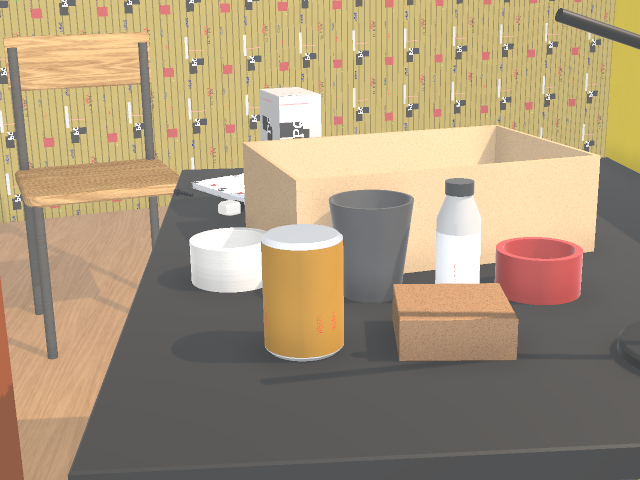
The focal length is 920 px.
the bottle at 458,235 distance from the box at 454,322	15 cm
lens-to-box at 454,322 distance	81 cm
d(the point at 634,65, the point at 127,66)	168 cm
